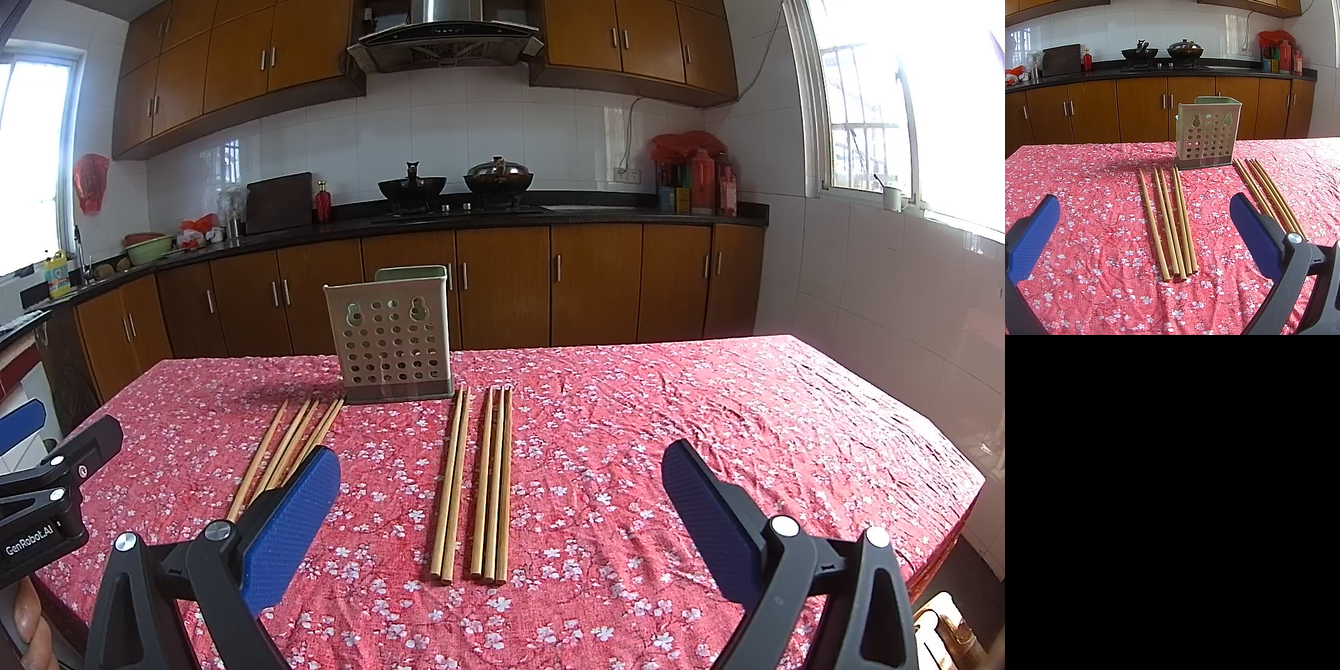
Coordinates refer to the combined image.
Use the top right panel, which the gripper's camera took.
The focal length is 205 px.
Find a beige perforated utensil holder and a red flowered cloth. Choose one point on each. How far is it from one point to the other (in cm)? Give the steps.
Beige perforated utensil holder: at (1208, 134), depth ≈ 40.6 cm
Red flowered cloth: at (1080, 188), depth ≈ 37.7 cm
Offset across the image ≈ 27.5 cm
Depth offset = 40.6 - 37.7 = 2.9 cm
Straight-line distance = √(offset across the image² + depth offset²) = √(27.5² + 2.9²) = 27.7 cm
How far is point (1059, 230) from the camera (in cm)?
27.2
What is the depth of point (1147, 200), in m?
0.34
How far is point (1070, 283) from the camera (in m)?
0.19
